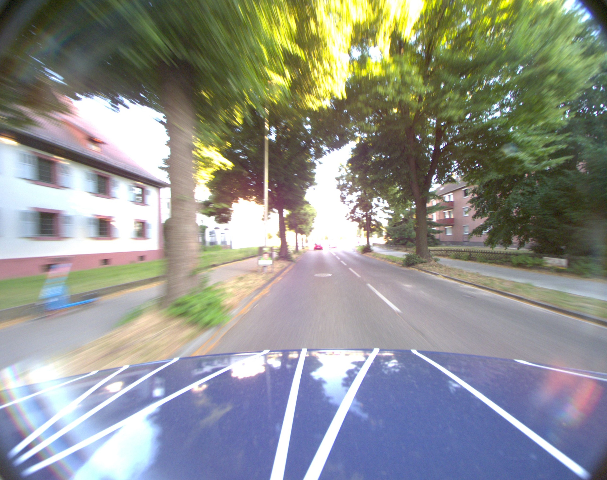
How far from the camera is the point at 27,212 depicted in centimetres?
1104

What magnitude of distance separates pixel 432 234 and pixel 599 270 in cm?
3072

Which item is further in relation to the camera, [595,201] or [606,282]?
[595,201]

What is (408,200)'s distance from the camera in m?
12.1

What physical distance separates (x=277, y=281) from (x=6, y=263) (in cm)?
1328

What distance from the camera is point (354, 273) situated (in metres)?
10.5

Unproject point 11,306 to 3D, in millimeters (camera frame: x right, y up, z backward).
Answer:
(-7188, -1582, -5230)

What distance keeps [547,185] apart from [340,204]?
52.5ft

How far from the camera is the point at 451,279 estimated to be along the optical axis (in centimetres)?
849

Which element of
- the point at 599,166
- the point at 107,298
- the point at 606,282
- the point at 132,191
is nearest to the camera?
the point at 107,298

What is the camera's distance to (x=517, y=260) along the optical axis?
399 inches

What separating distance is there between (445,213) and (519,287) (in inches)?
1416

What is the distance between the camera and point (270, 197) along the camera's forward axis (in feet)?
52.0

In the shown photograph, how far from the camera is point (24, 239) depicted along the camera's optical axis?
10.9 metres

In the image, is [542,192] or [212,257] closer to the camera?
[542,192]

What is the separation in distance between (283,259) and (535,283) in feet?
40.4

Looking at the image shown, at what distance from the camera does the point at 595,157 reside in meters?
8.71

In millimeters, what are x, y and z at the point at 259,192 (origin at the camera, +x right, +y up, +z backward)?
(-2960, 3305, -14068)

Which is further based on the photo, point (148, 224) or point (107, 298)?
point (148, 224)

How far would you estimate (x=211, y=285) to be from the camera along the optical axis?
7959 millimetres

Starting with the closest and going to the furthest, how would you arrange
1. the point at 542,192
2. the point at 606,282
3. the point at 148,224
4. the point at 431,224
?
1. the point at 606,282
2. the point at 542,192
3. the point at 148,224
4. the point at 431,224

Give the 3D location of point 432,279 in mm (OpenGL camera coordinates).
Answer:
(5408, -1556, -9032)

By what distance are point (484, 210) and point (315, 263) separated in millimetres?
12928
